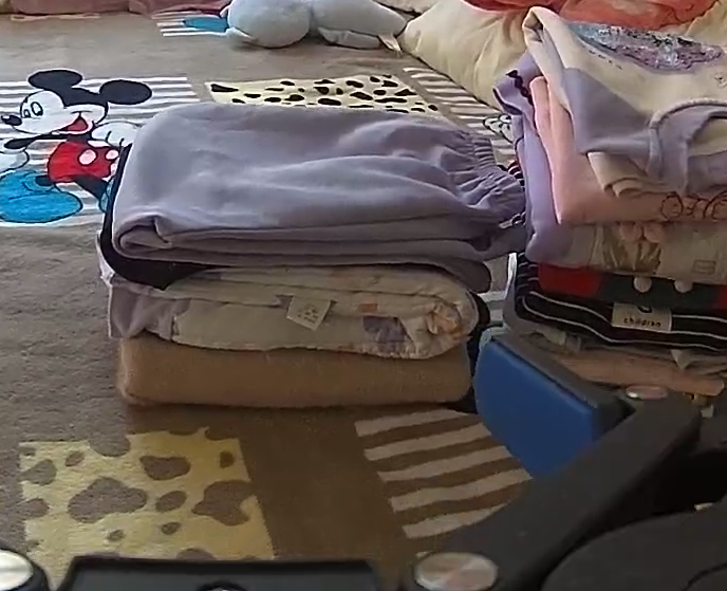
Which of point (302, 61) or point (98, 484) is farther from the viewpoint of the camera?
point (302, 61)

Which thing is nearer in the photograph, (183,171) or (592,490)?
(592,490)

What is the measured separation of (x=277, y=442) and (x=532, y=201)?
0.220 metres

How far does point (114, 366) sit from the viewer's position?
1.686 feet

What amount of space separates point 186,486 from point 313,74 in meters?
0.668

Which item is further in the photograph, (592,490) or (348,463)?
(348,463)

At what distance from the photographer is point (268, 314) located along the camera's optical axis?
494mm

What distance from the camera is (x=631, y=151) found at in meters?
0.438

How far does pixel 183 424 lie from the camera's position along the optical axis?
0.487m

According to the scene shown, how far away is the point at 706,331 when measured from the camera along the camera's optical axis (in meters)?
0.546

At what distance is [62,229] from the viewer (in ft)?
2.055

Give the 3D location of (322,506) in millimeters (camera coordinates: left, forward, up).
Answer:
(21, 456, -126)

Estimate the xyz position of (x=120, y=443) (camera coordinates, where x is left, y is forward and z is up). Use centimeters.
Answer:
(14.5, 46.4, -9.4)

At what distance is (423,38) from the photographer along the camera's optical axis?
3.443 ft

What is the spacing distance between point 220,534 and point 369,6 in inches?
33.63

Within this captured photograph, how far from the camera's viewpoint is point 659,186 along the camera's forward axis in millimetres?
452

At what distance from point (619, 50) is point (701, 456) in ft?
1.461
